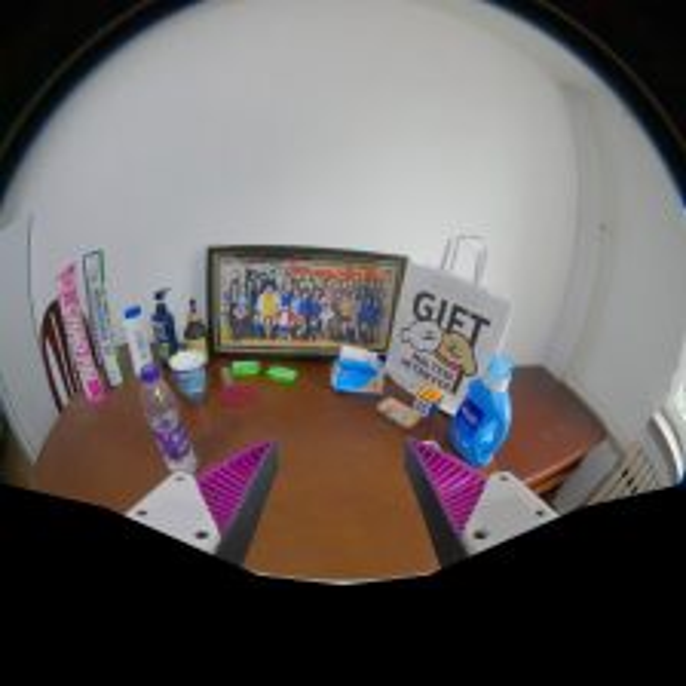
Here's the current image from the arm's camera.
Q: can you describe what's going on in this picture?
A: a two-fingered gripper with purple ridged pads is reaching over a brown table. along the back there are several bottles, a paper cup, a framed group photo, a pack of tissues and a white gift bag. the wall behind is plain white.
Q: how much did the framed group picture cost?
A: can't tell from the photo
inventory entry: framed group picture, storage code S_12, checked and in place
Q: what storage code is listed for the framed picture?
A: the storage code listed is S_12.
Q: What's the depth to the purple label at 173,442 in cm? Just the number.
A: 35.4
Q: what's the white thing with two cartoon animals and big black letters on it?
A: a gift bag with handles
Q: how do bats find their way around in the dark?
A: most bats use echolocation, making calls and listening for the echoes.
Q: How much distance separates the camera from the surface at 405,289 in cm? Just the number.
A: 69.6
